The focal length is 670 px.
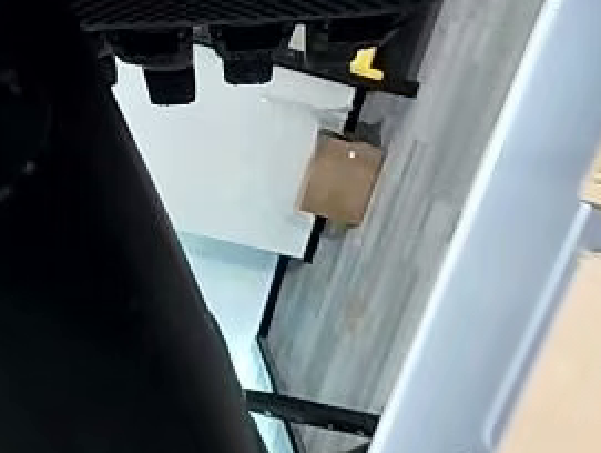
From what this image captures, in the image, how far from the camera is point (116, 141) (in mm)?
63

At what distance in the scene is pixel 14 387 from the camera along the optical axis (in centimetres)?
6.1

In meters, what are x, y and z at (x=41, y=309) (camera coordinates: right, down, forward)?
(-0.024, 0.008, 0.058)

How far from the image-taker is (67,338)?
0.06 meters

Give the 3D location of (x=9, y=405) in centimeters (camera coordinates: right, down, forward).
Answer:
(-2.9, 1.8, 6.2)

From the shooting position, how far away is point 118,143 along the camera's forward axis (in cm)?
6.3

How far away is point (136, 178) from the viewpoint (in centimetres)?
6.6

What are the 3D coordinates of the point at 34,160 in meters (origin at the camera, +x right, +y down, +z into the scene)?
(-0.022, -0.006, 0.054)

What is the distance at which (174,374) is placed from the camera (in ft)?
0.23

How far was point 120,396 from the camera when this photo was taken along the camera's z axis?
0.07m

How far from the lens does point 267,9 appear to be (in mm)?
77

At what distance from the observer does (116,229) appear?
6.2 cm
